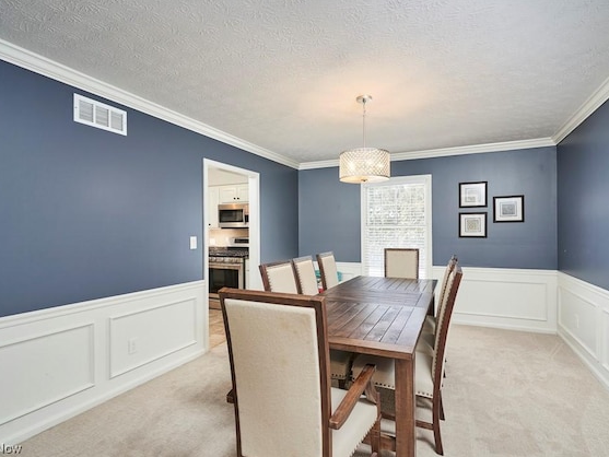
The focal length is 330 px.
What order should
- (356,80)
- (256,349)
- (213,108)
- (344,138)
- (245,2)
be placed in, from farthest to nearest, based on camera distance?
1. (344,138)
2. (213,108)
3. (356,80)
4. (245,2)
5. (256,349)

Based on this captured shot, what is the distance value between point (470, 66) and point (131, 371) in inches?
140

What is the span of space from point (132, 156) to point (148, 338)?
1.61 meters

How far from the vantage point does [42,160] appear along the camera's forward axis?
2.29m

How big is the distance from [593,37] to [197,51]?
7.94ft

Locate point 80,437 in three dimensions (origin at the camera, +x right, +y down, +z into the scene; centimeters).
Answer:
(-143, 133, 215)

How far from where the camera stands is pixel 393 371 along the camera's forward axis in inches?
77.6

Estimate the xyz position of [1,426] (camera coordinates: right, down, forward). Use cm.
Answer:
(-184, 120, 206)

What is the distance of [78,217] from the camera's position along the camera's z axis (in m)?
2.49

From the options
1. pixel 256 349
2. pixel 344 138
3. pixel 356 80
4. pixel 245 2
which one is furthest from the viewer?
pixel 344 138

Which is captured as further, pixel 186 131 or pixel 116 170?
pixel 186 131

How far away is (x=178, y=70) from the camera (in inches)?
94.3

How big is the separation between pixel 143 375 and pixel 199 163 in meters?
2.14

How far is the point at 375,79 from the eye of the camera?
249 centimetres

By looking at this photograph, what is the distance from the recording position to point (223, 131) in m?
3.88

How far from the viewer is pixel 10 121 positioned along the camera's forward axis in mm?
2140

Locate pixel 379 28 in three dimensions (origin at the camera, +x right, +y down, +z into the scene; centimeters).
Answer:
(43, -112, 187)

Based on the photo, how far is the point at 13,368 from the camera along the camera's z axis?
2.12 m

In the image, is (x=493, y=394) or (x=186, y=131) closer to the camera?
(x=493, y=394)

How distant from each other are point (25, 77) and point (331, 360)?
8.93 ft

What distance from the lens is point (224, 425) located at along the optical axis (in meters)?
2.23

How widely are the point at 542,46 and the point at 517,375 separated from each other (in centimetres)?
264

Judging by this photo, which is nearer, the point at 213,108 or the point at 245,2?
the point at 245,2
